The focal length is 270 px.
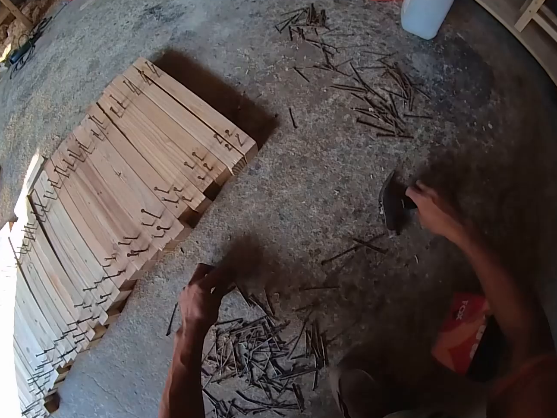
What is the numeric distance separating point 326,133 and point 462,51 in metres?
0.61

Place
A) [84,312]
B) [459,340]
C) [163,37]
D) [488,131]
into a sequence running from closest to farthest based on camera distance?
[459,340] → [84,312] → [488,131] → [163,37]

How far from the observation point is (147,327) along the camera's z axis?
19.66 inches

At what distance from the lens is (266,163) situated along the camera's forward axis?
54.2 cm

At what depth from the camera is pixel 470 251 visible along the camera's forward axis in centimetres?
34.4

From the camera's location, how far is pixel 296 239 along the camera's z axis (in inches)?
20.28

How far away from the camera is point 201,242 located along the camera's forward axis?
524mm

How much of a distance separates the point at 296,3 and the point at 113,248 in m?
0.83

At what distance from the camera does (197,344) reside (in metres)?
0.39

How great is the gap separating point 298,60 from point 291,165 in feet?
0.93

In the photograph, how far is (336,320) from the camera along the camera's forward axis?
48.6cm

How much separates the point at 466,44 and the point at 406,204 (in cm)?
67.5

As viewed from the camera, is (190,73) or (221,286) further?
(190,73)

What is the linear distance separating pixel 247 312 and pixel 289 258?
13.7cm

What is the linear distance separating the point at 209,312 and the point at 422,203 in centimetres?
42.6

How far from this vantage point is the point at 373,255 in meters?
0.50

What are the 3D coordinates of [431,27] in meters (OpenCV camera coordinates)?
(0.442, -0.521, 0.535)

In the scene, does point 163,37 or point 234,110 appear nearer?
point 234,110

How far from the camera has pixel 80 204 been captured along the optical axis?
499mm

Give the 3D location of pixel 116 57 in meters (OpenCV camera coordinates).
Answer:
(-0.529, -0.494, 0.642)

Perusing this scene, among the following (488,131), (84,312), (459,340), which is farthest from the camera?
(488,131)

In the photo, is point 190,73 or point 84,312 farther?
point 190,73

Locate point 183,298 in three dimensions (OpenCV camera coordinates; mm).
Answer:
(-171, 161, 437)
